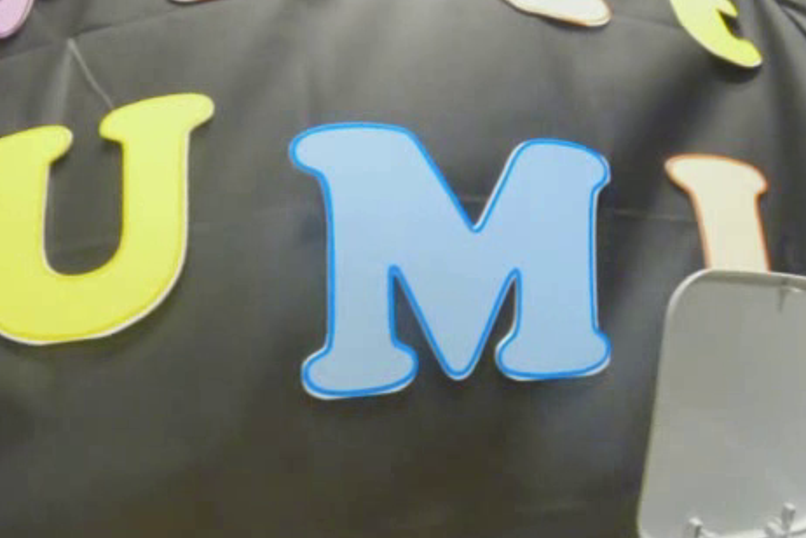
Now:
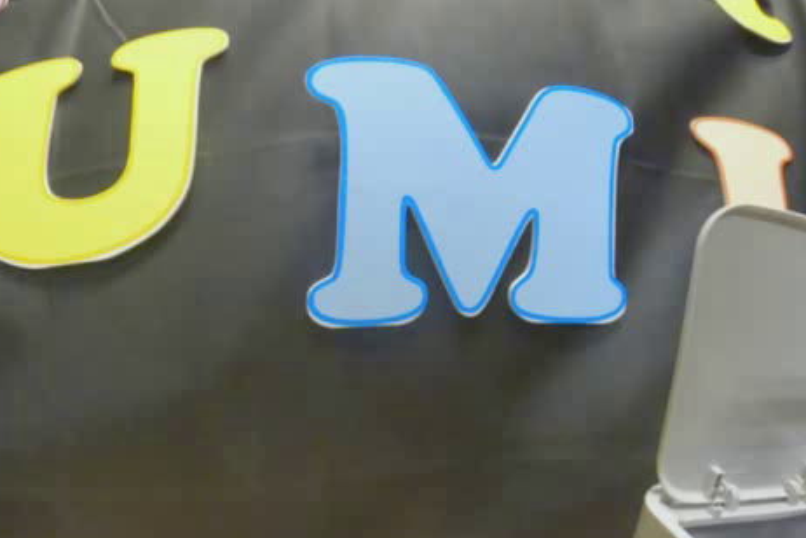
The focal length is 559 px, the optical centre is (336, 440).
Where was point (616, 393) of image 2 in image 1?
[604, 442]
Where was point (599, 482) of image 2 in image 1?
[589, 532]
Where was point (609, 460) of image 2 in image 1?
[598, 508]
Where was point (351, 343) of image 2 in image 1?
[346, 411]
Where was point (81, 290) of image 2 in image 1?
[84, 364]
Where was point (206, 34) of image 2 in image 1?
[191, 100]
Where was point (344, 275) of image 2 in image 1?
[336, 346]
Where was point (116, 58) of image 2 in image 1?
[104, 127]
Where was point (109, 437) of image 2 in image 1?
[117, 505]
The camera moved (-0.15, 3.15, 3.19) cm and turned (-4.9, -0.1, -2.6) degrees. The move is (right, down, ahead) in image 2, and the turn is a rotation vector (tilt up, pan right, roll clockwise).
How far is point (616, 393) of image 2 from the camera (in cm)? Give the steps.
Match in image 1: (604, 442)
Lens distortion: too large to triangulate
Depth by eye ≈ 73.0 cm
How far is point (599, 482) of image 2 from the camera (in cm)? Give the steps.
Match in image 1: (589, 532)
Lens distortion: too large to triangulate
Depth by eye ≈ 76.7 cm
